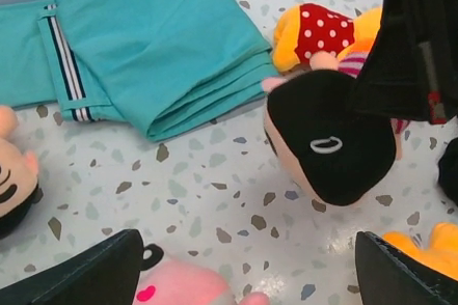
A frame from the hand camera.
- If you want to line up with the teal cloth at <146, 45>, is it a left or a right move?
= left
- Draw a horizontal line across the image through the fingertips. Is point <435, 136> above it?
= yes
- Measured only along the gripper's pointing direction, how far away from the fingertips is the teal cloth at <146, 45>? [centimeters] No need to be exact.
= 36
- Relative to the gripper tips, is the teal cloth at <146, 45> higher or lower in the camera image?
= higher
